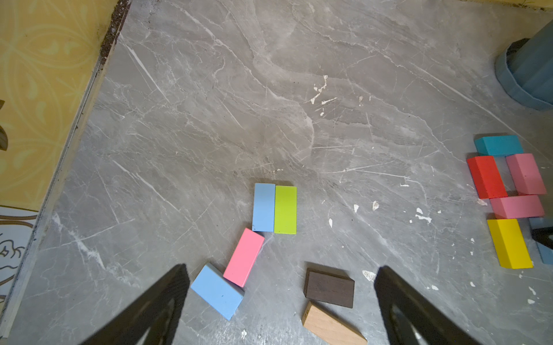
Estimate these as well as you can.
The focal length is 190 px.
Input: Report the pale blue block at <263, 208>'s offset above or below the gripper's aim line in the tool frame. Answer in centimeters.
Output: Go 7.7cm down.
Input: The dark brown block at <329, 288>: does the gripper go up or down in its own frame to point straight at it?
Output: Go down.
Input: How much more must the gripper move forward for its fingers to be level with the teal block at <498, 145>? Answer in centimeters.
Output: Approx. 22.5cm.
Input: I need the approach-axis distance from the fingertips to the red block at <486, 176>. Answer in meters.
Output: About 0.192m, forward only.
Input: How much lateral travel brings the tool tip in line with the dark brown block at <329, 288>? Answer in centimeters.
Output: 6.4cm right, roughly.
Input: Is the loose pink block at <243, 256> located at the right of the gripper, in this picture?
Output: no
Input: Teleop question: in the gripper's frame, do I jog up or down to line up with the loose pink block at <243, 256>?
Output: Shift down.
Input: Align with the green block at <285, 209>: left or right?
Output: right
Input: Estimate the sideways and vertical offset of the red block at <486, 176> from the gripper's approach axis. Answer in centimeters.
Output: You'd move 31.6cm right and 5.6cm down.
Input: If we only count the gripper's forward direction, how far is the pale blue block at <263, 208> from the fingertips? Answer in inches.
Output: Approx. 5.8in.
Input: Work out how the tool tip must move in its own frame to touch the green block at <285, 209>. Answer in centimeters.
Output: Go 1.0cm right, 7.9cm down and 14.8cm forward.
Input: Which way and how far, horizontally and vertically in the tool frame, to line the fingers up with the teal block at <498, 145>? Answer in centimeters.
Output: Move 35.1cm right and 2.2cm down.
